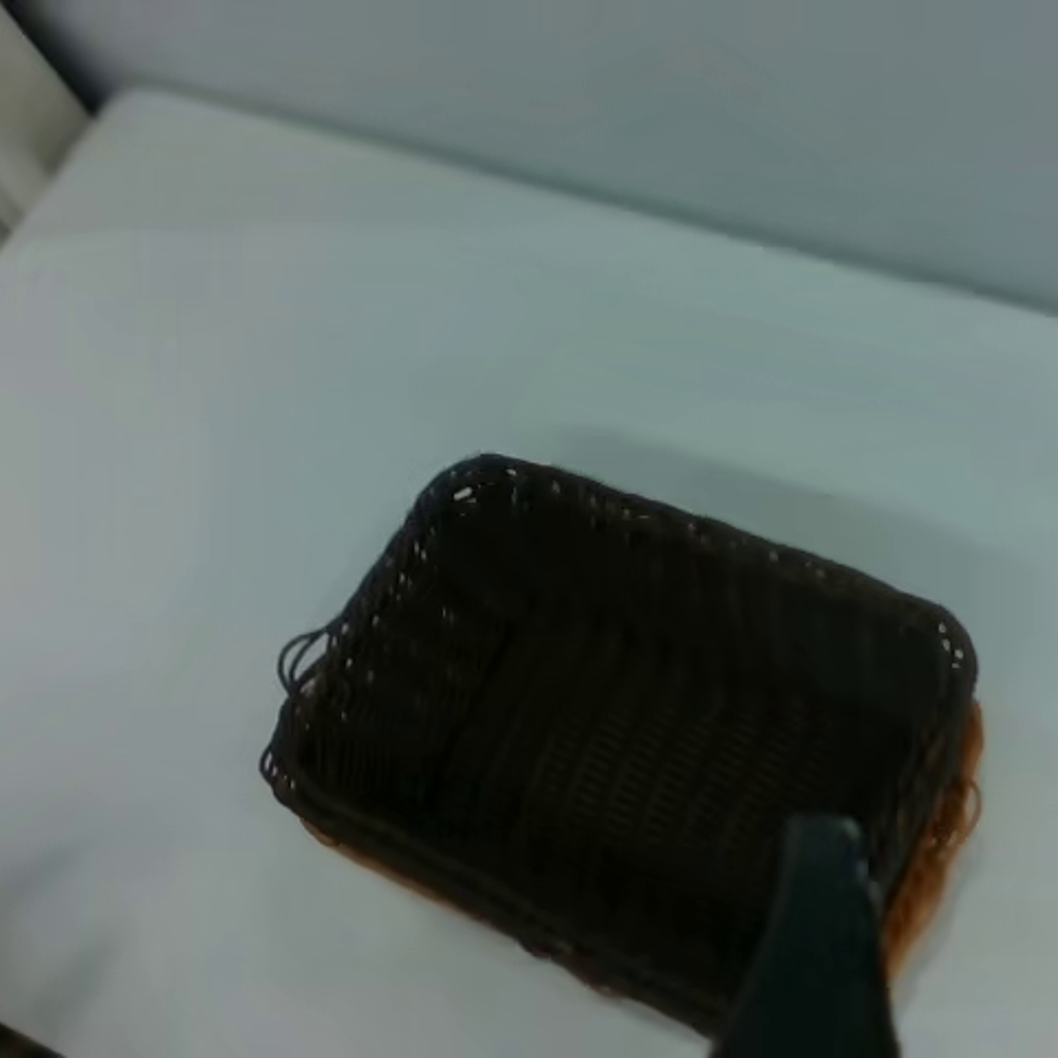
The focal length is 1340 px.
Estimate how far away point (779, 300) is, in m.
0.838
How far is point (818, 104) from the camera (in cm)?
73.3
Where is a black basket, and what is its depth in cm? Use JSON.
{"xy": [567, 715], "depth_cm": 72.4}
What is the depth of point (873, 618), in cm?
61.5
